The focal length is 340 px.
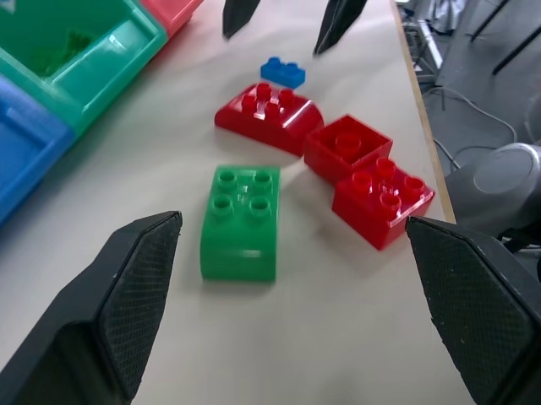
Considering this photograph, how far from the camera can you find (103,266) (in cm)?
6.6

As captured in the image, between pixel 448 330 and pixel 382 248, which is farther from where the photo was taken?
pixel 382 248

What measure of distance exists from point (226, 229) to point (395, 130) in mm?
135

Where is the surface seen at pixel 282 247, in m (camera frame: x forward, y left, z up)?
(0.159, -0.006, -0.021)

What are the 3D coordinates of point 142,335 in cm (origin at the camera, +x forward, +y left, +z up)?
(7.1, 2.7, -2.8)

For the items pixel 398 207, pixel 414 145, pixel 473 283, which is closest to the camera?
pixel 473 283

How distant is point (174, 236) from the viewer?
0.097 meters

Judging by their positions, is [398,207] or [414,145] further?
[414,145]

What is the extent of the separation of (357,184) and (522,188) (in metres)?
0.267

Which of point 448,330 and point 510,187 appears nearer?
point 448,330

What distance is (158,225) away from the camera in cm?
8.6

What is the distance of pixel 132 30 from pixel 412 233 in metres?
0.233

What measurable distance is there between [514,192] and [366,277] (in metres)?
0.274

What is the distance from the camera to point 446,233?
8.2cm

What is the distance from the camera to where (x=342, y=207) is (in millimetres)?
165

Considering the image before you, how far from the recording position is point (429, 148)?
20.2cm

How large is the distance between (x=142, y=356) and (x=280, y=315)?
7.4 centimetres

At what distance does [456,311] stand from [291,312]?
0.073 meters

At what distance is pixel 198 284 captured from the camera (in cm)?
14.7

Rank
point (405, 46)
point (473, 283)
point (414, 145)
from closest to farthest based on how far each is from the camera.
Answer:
1. point (473, 283)
2. point (414, 145)
3. point (405, 46)

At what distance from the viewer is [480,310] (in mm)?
67

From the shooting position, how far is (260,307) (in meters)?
0.139

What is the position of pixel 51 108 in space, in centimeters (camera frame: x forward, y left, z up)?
(16.9, 11.3, 4.9)
